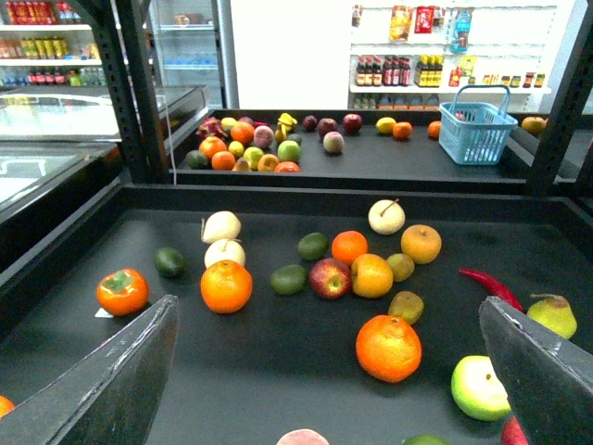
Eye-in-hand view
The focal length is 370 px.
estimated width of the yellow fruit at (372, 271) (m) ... 0.078
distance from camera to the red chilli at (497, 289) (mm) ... 711
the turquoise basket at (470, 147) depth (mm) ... 1282
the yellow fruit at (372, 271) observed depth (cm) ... 72.2
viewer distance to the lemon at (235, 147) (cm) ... 136.4
